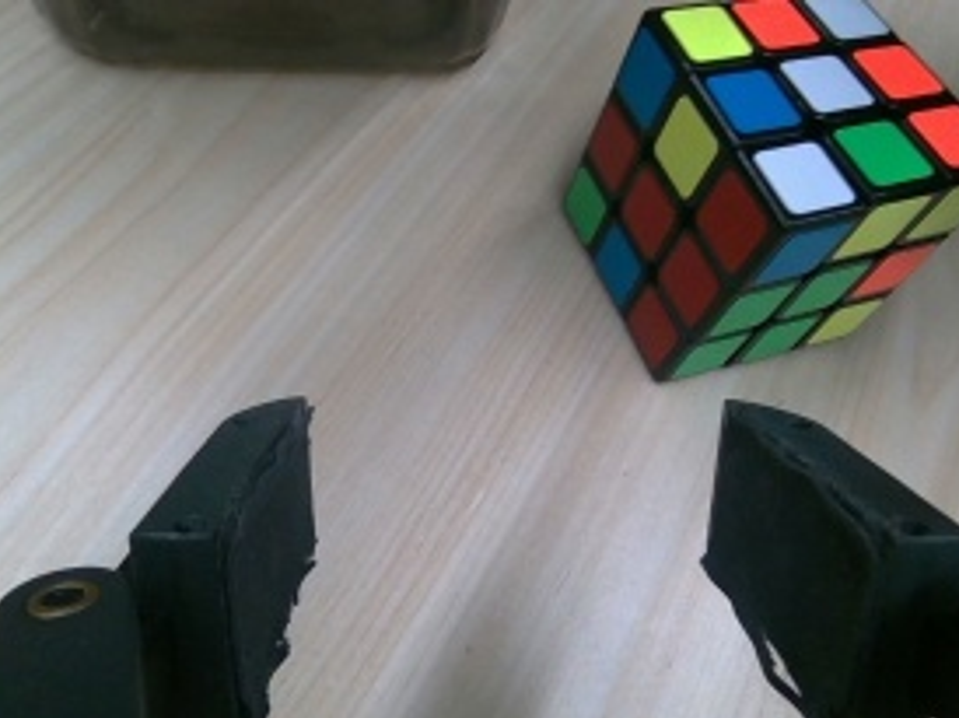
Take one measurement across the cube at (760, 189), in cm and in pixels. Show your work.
Physical size: about 8.2 cm
Edges: (623, 52), (878, 308)
Size in the image = sqrt((878 - 623)^2 + (308 - 52)^2) = 361 px
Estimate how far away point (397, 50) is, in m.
0.208
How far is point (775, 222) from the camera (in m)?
0.131
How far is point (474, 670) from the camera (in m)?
0.142
